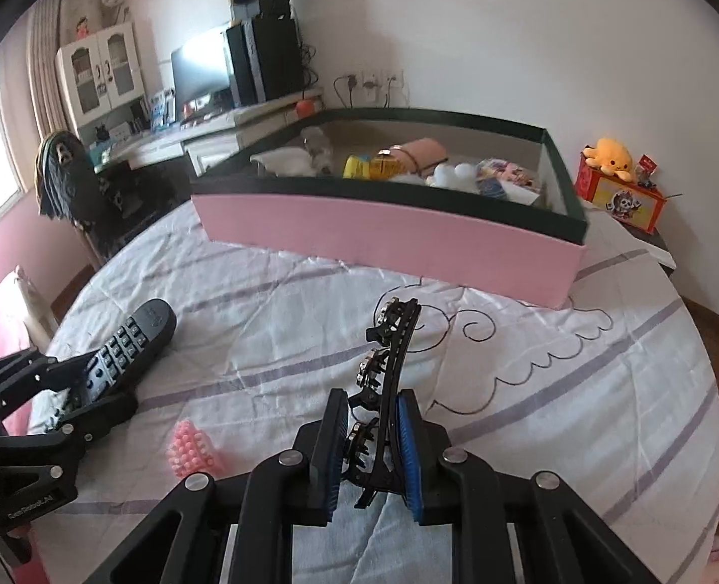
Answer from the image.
The spot at pixel (364, 373) lies at roughly 4.8in from the camera.
The spot at pixel (183, 457) has a depth from the camera of 3.7in.
Seen from the camera, of the spot at pixel (267, 66) and the spot at pixel (526, 489) the further one is the spot at pixel (267, 66).
